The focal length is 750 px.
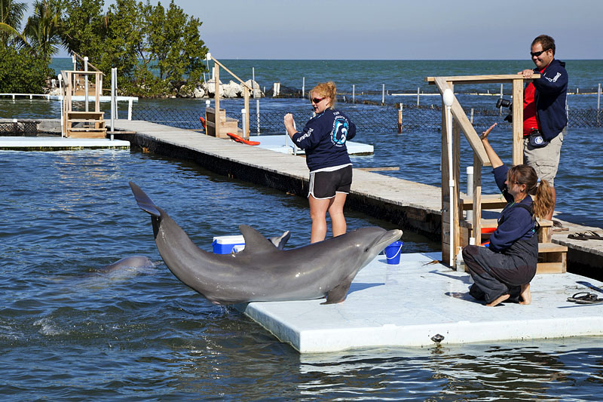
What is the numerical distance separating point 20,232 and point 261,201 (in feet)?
17.7

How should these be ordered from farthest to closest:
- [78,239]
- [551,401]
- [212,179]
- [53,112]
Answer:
[53,112], [212,179], [78,239], [551,401]

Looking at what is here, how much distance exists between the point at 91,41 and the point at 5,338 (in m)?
63.3

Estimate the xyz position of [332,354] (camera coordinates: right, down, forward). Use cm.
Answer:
(27, 135, 655)

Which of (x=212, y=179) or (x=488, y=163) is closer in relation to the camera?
(x=488, y=163)

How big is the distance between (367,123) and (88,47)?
3547 cm

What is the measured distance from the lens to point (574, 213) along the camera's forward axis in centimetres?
1440

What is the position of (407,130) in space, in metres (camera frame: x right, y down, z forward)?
(5.09, -3.37, 35.88)

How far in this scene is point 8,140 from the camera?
79.8 ft

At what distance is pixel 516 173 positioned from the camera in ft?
23.2

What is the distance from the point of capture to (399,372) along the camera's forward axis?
6301mm

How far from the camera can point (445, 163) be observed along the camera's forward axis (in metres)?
8.38

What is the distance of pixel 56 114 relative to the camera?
43375 mm

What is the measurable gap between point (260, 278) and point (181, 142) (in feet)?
53.9

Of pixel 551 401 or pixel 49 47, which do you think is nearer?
pixel 551 401

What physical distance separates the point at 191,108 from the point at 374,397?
174 ft

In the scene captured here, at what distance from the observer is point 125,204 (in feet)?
50.9

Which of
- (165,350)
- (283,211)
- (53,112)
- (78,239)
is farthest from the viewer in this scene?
(53,112)

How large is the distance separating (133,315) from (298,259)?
2102mm

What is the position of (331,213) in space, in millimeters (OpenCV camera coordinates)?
(338, 145, 8461)

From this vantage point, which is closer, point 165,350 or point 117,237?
point 165,350

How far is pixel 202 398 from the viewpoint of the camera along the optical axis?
5.93 metres

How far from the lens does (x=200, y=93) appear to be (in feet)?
234
